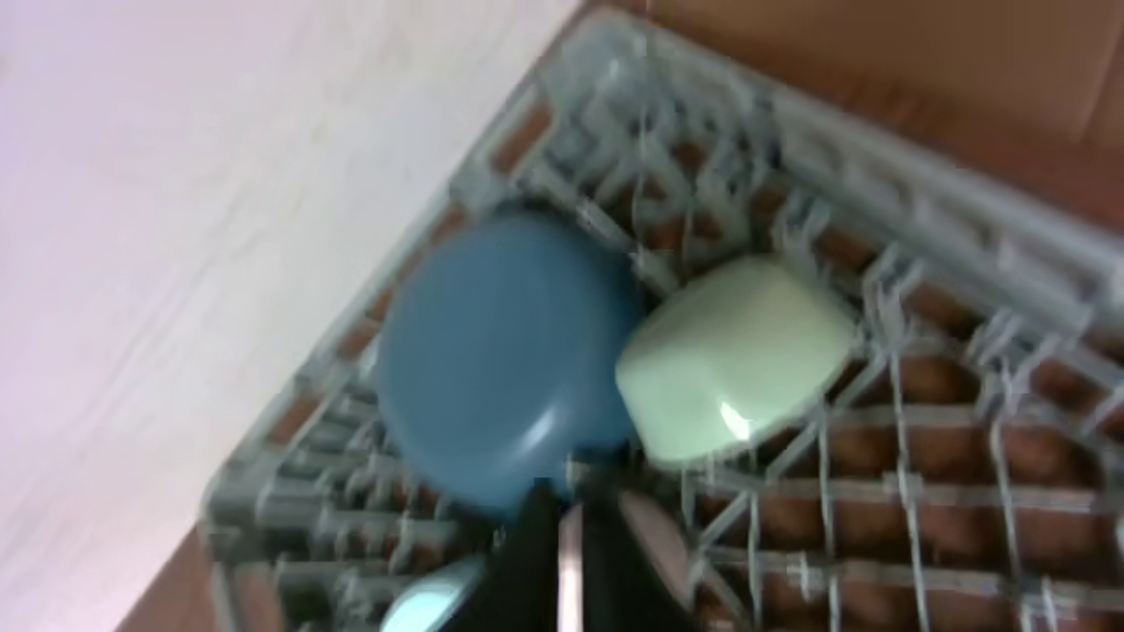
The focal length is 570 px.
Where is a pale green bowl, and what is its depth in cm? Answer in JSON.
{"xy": [738, 359], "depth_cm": 25.6}
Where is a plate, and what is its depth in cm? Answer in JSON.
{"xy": [503, 359], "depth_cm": 32.7}
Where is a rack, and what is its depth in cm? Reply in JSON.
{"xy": [915, 509], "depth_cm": 28.2}
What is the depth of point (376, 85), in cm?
47.5
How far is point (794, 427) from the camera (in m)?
0.318
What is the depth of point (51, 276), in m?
0.416
